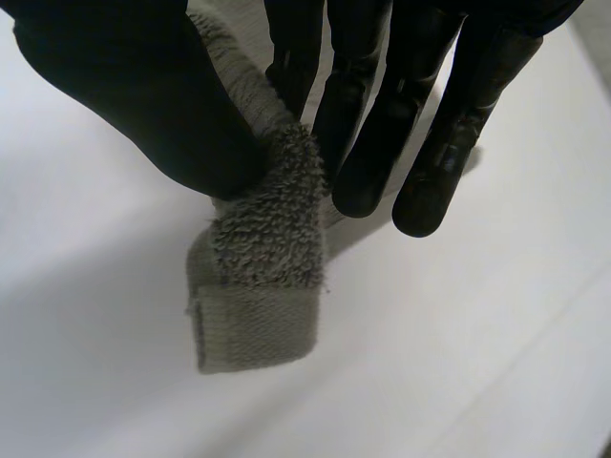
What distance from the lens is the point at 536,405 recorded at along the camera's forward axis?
34.0cm

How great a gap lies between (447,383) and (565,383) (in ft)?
0.523

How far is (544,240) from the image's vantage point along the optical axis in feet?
1.309

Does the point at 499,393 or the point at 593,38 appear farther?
the point at 593,38

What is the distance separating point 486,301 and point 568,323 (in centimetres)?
12.4

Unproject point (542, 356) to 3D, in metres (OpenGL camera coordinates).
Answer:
(0.229, -0.125, -0.355)

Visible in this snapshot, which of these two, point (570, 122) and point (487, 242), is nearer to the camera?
point (487, 242)

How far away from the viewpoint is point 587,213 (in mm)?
463

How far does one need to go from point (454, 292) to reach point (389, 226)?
0.087 meters

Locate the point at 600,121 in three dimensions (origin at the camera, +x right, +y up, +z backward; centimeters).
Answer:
(45.6, 15.9, -56.8)

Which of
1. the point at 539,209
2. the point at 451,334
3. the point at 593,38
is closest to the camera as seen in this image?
the point at 451,334

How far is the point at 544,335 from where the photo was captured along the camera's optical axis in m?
0.363

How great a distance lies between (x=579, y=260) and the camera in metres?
0.422

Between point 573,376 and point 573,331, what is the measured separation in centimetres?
4.4

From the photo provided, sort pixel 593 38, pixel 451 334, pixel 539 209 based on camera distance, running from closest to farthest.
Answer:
pixel 451 334 < pixel 539 209 < pixel 593 38

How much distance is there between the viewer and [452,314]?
31.5 centimetres

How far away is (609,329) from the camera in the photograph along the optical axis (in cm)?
41.8

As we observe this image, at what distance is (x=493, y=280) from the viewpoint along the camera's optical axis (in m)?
0.347

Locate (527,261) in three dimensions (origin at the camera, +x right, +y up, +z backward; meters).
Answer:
(0.227, -0.036, -0.376)

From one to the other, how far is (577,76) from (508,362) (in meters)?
0.483

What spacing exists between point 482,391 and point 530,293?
116 millimetres

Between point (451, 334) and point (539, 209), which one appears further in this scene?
point (539, 209)

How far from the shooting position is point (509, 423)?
12.63 inches
